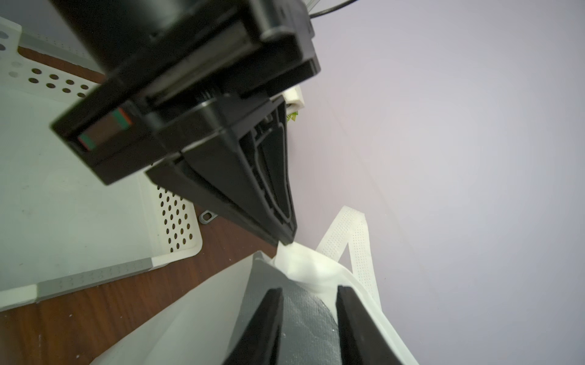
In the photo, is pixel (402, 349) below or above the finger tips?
below

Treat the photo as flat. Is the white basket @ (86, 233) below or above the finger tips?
above

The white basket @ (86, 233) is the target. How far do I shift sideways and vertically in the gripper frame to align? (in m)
0.290 m left, then 0.091 m down

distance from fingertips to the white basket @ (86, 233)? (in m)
0.340 m

